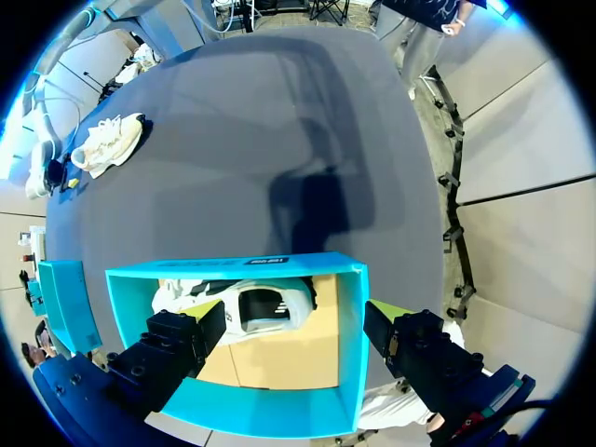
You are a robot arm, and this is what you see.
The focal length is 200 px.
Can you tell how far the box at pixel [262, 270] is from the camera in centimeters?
Around 19.6 cm.

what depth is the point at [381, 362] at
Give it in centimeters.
Around 31.5 cm.

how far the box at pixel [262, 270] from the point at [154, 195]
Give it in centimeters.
Around 32.7 cm.

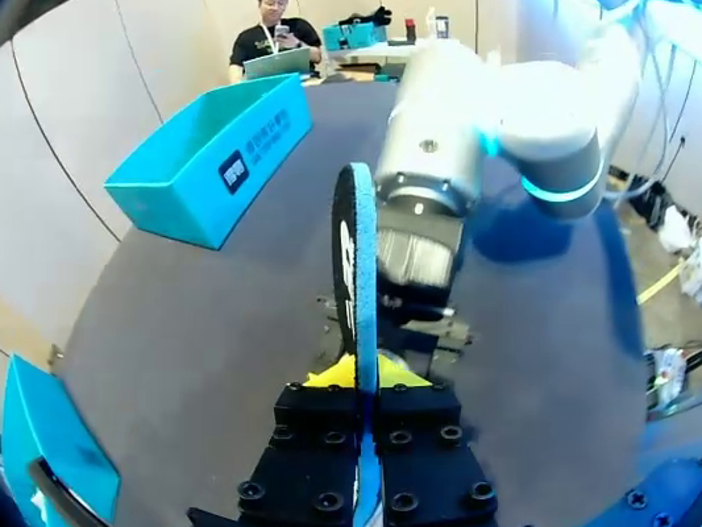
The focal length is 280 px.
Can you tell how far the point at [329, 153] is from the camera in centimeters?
Around 50.6 cm.

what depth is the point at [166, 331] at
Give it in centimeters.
Around 33.3 cm.

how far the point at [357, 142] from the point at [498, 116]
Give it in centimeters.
Around 36.9 cm.

